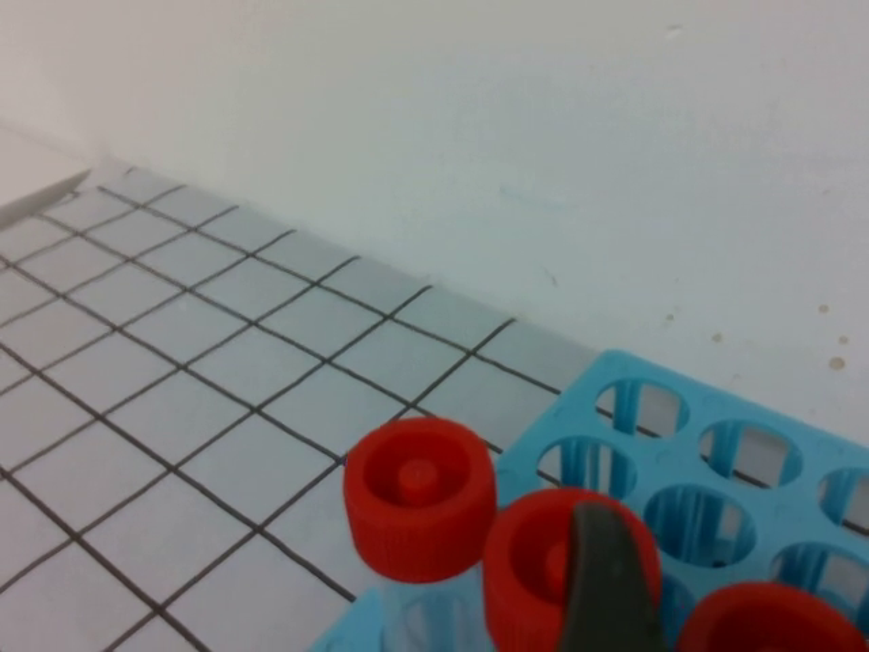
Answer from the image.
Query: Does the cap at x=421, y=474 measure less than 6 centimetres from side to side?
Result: yep
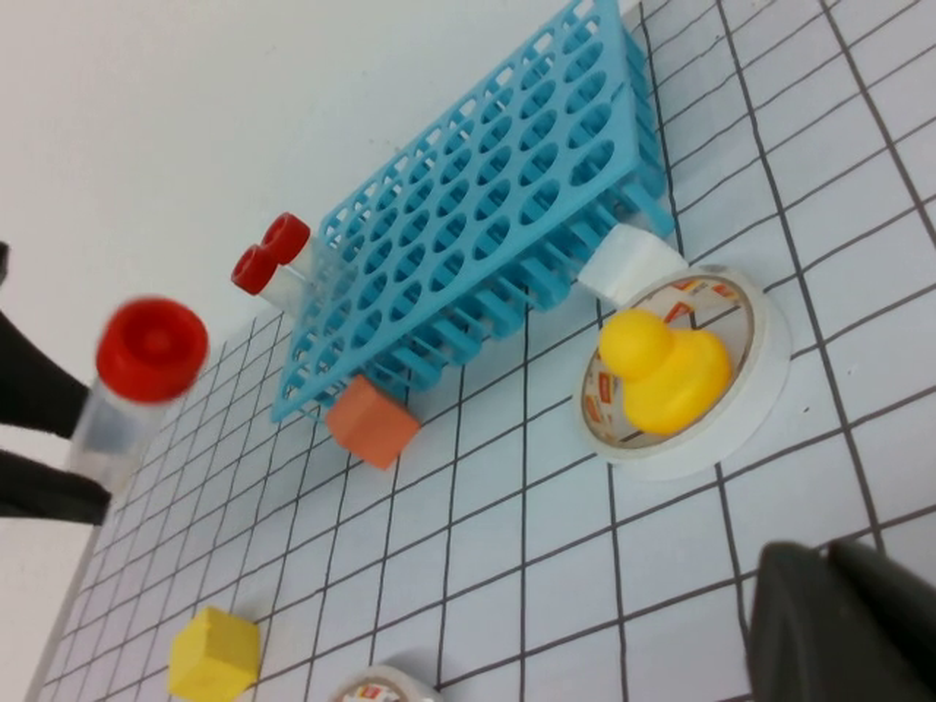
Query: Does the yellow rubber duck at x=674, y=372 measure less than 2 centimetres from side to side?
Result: nope
